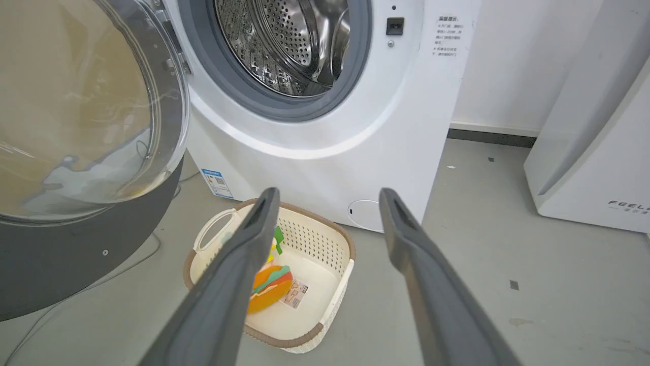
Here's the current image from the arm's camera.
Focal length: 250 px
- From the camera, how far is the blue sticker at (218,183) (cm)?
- about 73.5 centimetres
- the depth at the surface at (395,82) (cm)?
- about 38.7 centimetres
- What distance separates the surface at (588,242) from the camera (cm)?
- about 58.1 centimetres
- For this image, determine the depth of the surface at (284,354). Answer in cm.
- about 48.3 centimetres
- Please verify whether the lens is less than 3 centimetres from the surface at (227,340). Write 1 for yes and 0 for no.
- 0
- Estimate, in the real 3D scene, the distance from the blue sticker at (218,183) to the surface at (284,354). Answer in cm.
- about 47.7 centimetres
